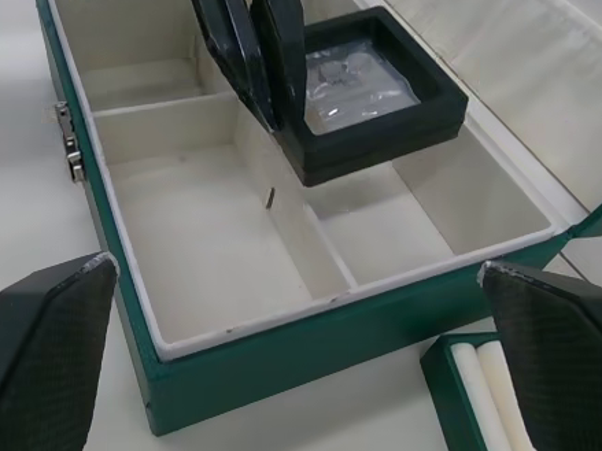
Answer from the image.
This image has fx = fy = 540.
- Between the spot at (13,350) and the spot at (324,340), what's closest to the camera?
- the spot at (13,350)
- What's the distance from my viewpoint to the spot at (444,196) in cm?
- 27.2 centimetres
- I'd like the distance from the camera to the spot at (434,352). Measure in cm.
- 23.1 centimetres
- How much distance lies between the spot at (13,350) and the spot at (434,352), point to point in cm?
- 19.6 centimetres
- how far away is the spot at (106,58) from the spot at (444,196)
Measure in cm.
- 20.5 centimetres
- Work out which of the spot at (3,162) and the spot at (106,58) is closer to the camera.
- the spot at (3,162)
